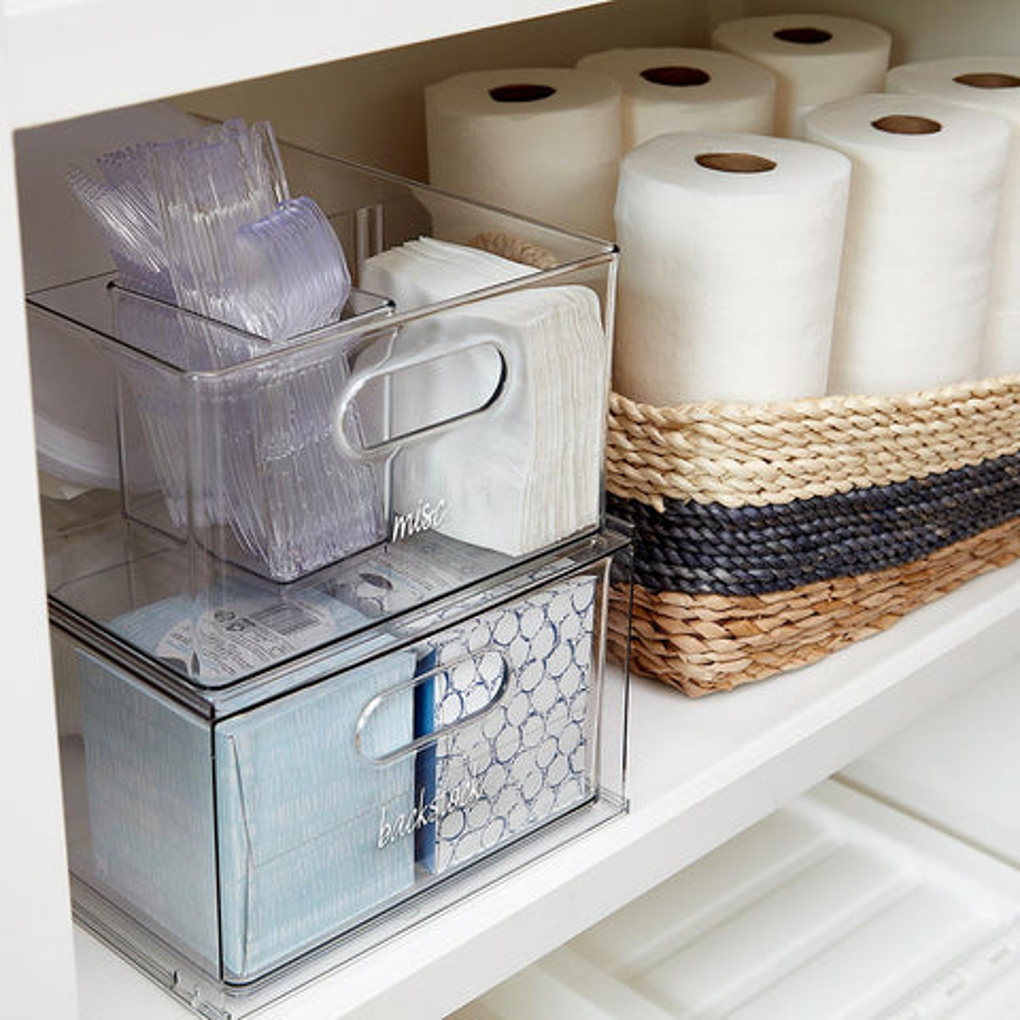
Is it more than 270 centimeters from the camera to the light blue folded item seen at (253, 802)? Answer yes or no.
No
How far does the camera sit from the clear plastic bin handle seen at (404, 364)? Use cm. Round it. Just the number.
118
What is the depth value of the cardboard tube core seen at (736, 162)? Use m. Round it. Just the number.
1.43
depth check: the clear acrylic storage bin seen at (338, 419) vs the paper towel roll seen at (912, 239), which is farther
paper towel roll
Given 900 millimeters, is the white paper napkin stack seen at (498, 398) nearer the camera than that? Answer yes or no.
No
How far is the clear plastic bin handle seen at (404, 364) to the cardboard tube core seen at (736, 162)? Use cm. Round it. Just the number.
32
